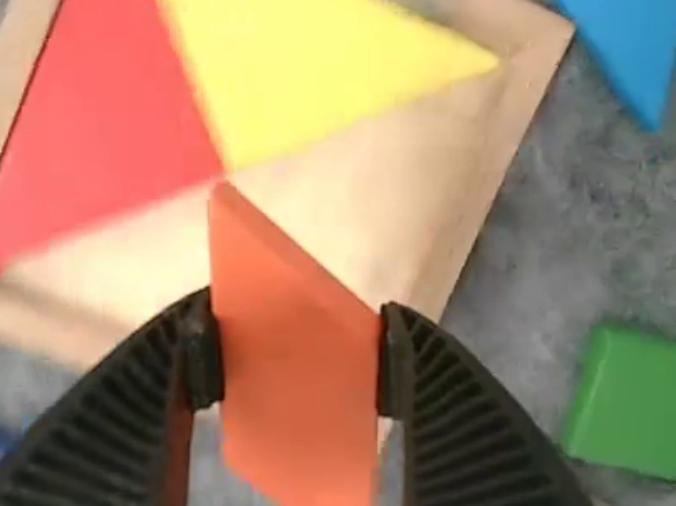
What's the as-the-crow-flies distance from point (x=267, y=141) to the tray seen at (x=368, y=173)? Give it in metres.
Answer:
0.03 metres
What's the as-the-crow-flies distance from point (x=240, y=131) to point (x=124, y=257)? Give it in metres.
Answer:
0.05 metres
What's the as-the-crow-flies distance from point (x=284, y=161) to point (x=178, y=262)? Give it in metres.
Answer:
0.04 metres
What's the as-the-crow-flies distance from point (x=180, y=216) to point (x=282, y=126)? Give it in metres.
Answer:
0.04 metres
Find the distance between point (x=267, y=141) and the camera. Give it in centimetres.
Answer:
19 centimetres
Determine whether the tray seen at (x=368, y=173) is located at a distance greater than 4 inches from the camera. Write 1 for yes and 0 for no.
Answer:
1
